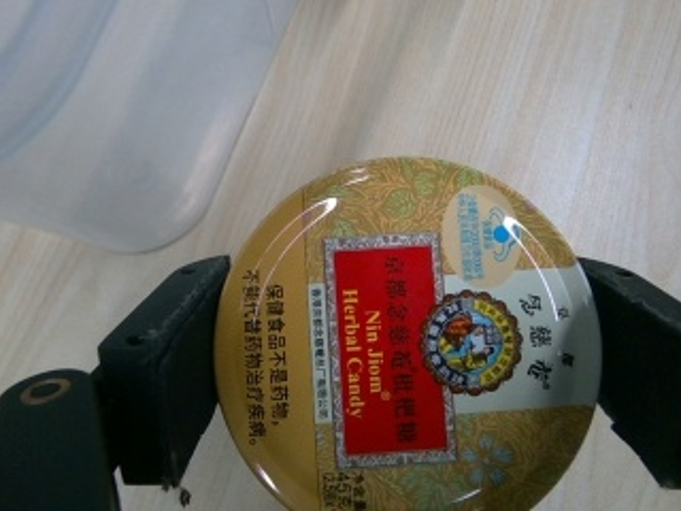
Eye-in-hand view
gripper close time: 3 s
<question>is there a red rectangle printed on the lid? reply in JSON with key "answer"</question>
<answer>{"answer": "yes"}</answer>
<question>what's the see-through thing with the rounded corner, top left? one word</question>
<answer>Container</answer>
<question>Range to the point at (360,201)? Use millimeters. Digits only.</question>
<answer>81</answer>
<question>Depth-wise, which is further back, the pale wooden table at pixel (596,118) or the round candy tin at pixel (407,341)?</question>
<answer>pale wooden table</answer>
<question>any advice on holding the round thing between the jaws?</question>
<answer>Grip it firmly by its rim on both sides, since the shiny surface could slip.</answer>
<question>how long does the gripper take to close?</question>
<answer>3 seconds</answer>
